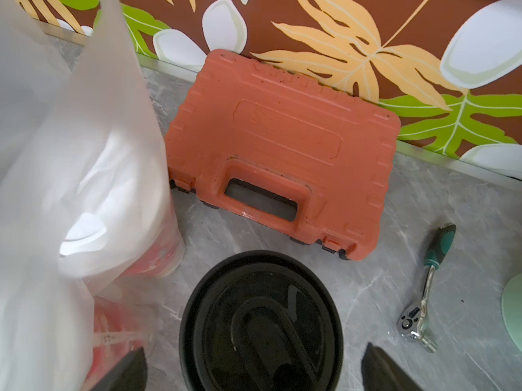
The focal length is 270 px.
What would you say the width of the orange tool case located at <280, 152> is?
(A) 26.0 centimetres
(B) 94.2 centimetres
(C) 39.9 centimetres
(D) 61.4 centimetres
A

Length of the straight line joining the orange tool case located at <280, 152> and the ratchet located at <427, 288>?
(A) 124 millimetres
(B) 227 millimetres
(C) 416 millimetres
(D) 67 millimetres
B

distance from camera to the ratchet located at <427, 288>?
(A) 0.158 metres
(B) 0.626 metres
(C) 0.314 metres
C

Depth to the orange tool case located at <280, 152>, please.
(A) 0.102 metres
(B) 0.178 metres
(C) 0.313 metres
C

